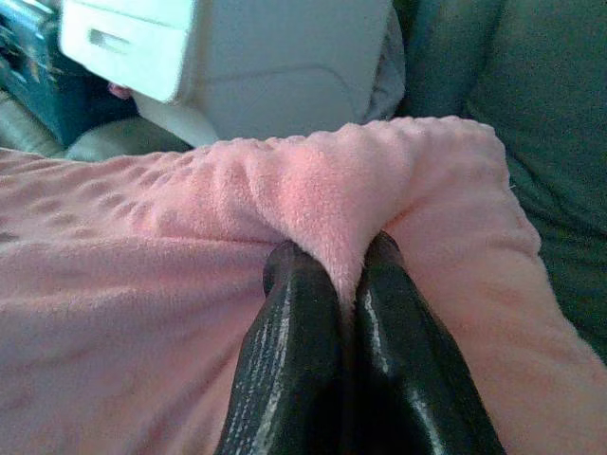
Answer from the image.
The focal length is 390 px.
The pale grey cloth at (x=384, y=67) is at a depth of sixty-seven centimetres.
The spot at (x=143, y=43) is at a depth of forty-six centimetres.
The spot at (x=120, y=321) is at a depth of nine centimetres.
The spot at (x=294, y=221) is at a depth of eight centimetres.
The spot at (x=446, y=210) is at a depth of twelve centimetres.
